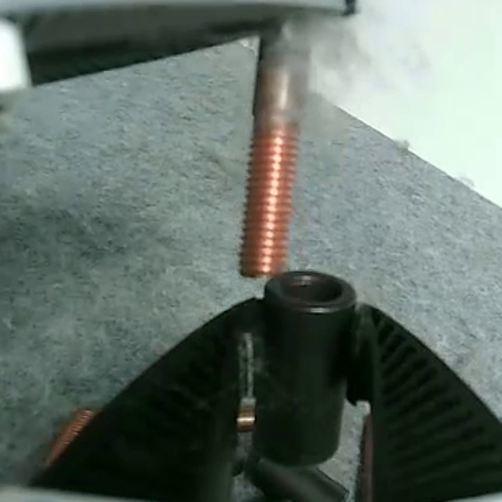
If each object's y is its pixel distance from the top edge of the image, which is farther from zero, the dark sleeve at pixel (310, 493) or the black sleeve at pixel (306, 358)? -> The dark sleeve
Relative to the black sleeve at pixel (306, 358), does the dark sleeve at pixel (310, 493) belong to the foreground or the background of the shot? -> The background
